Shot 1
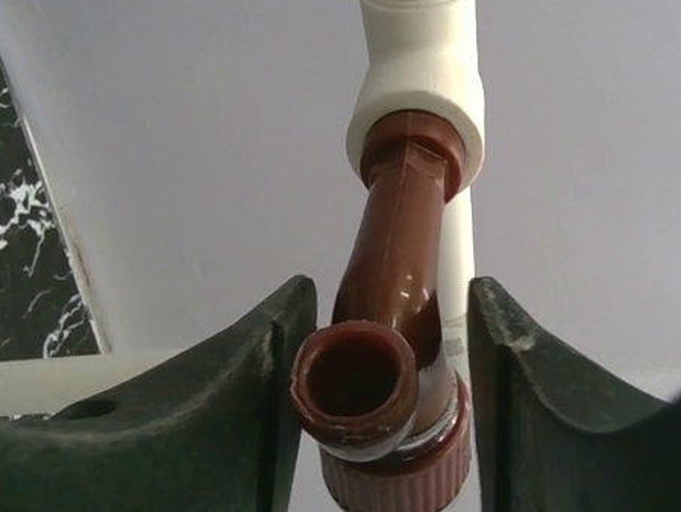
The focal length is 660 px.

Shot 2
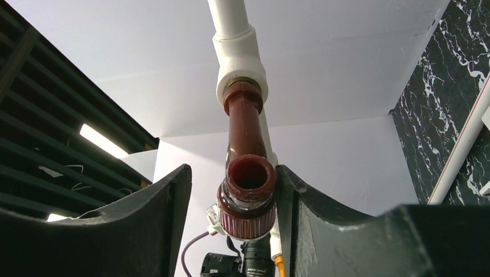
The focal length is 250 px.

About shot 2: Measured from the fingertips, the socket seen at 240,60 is 8 cm away.
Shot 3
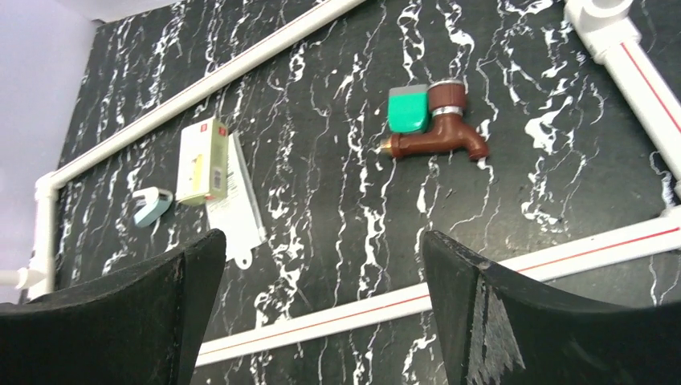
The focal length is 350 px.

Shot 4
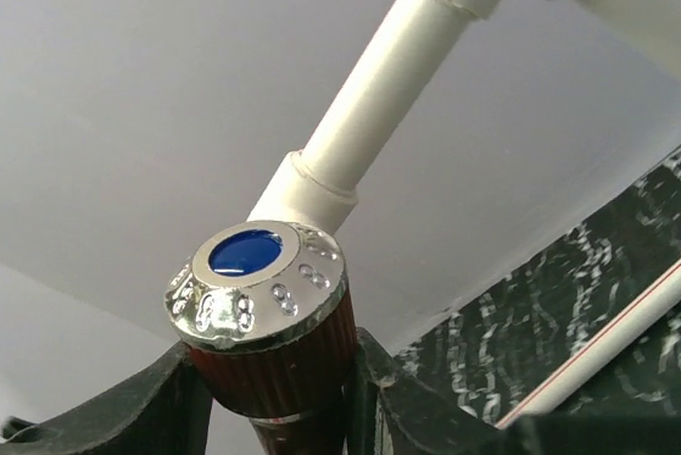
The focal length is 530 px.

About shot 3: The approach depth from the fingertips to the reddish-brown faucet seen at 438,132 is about 19 cm.
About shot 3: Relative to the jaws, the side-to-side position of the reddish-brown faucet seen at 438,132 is 11 cm right.
